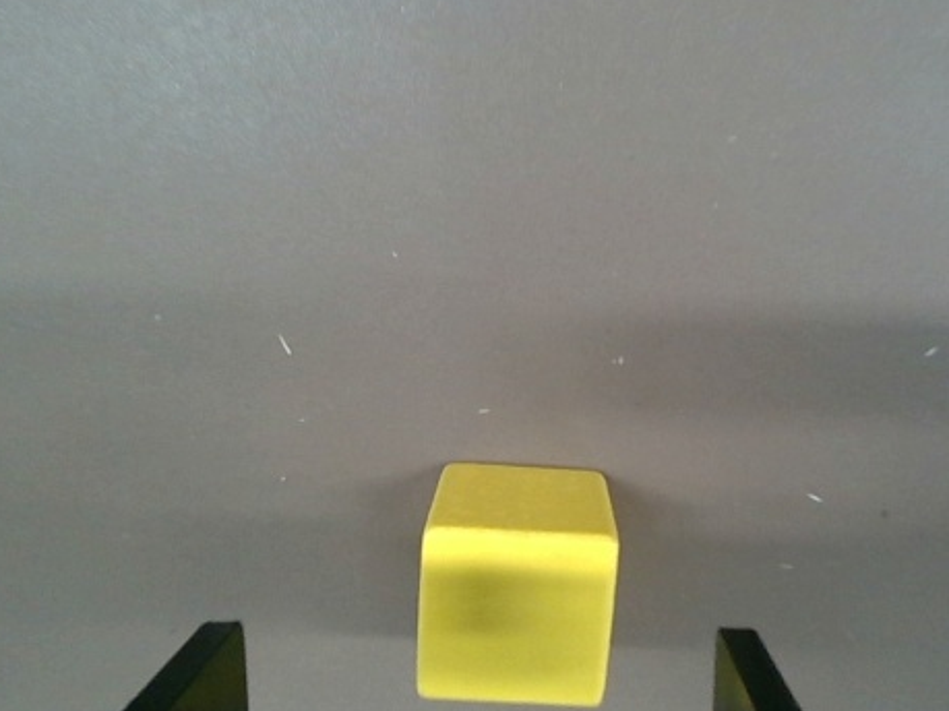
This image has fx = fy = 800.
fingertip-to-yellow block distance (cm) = 4.0
